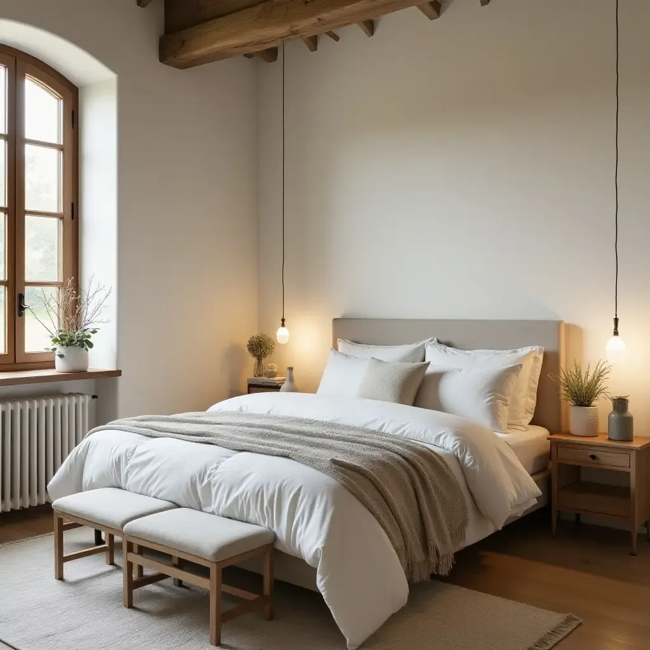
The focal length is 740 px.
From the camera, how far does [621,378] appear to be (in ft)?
13.8

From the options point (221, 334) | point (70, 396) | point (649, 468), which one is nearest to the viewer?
point (649, 468)

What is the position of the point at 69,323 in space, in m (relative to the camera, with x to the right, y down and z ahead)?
(-1.72, -0.01, 4.95)

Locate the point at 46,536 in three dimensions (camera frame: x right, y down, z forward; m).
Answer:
(-1.54, 1.17, 4.06)

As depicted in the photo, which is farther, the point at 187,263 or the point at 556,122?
the point at 187,263

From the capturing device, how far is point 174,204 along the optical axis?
17.4 ft

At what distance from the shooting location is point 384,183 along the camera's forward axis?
5.25 m

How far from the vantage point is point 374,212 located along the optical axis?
530 cm

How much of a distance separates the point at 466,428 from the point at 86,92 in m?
3.49

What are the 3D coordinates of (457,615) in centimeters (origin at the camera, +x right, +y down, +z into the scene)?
(53, 117, 296)

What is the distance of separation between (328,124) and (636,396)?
2951 millimetres

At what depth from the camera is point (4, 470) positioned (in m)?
4.38

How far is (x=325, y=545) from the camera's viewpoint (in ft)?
8.86

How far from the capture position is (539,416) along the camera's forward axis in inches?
175

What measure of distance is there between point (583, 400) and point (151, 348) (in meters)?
2.86

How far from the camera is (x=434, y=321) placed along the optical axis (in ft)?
15.9

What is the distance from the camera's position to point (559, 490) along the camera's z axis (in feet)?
13.4

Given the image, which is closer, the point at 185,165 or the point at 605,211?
the point at 605,211

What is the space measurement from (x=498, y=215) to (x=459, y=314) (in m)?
0.69

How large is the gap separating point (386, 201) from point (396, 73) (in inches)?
35.1

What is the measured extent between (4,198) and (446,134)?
114 inches

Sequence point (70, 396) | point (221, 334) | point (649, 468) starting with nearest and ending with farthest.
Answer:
1. point (649, 468)
2. point (70, 396)
3. point (221, 334)
